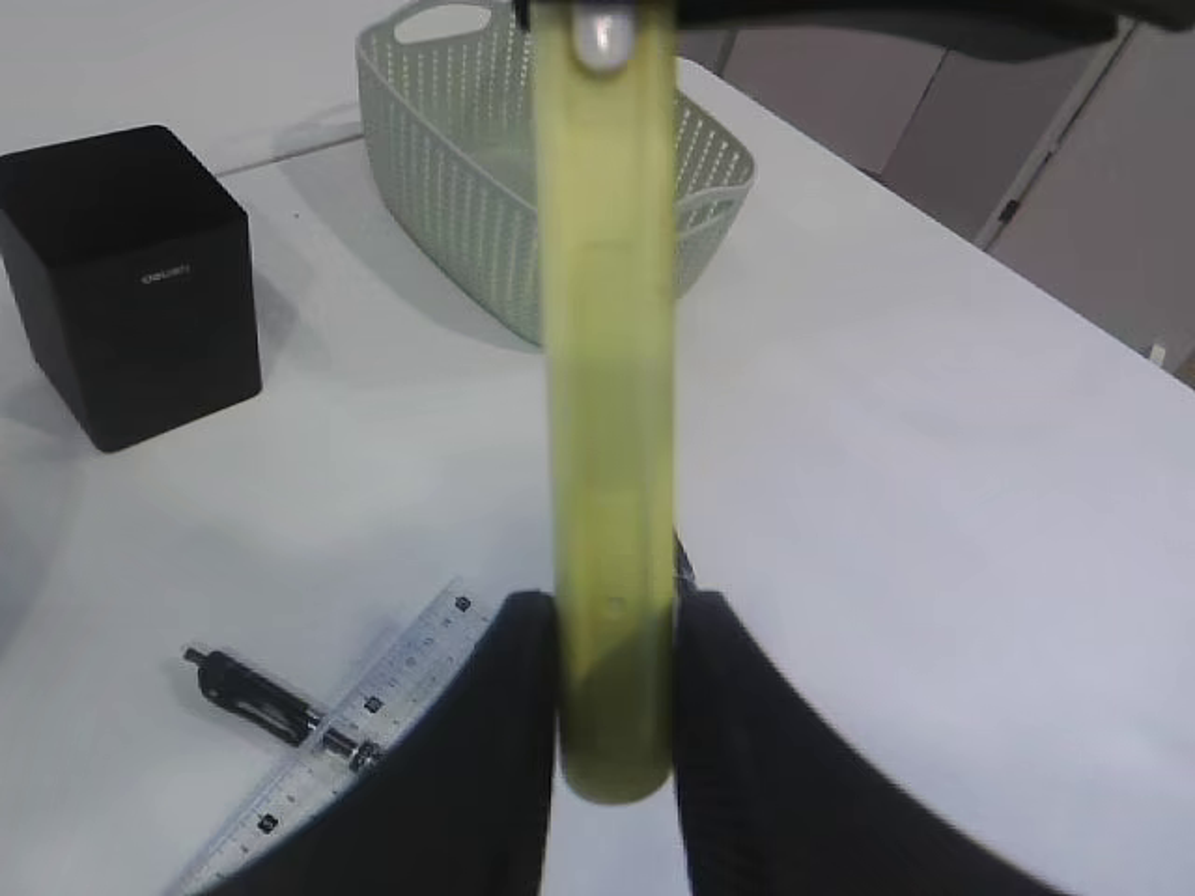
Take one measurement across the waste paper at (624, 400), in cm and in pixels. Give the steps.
True size ≈ 1.4 cm
Opposite edges: (550, 403), (675, 399)
Size in the image = √((675 - 550)² + (403 - 399)²) = 125 px
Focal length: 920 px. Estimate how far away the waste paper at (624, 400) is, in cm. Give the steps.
Depth = focal length × true size / size in the image = 920 × 1.4 / 125 = 10.3 cm
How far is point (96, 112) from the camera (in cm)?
55.1
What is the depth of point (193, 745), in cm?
32.3
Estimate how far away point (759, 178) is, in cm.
66.5
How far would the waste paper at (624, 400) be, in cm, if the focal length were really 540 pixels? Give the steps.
Depth = focal length × true size / size in the image = 540 × 1.4 / 125 = 6.0 cm
